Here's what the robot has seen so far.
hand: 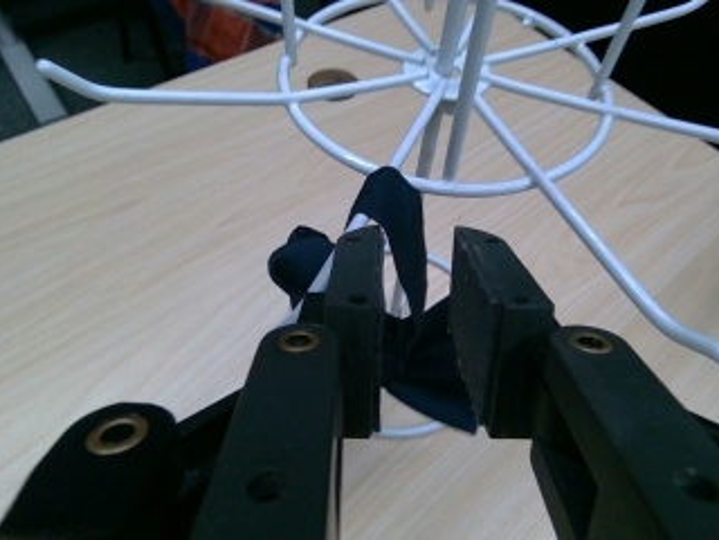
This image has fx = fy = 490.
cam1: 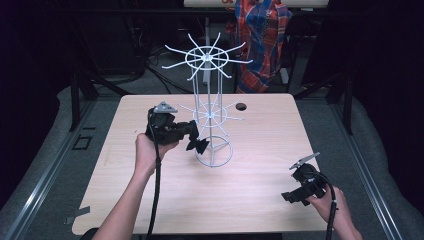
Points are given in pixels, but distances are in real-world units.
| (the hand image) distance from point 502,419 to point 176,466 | 0.054 m |
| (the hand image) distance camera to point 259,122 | 0.427 m |
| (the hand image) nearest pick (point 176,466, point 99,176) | point 176,466 |
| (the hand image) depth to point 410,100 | 0.456 m |
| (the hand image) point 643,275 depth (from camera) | 0.362 m |
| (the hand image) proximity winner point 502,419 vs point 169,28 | point 502,419 |
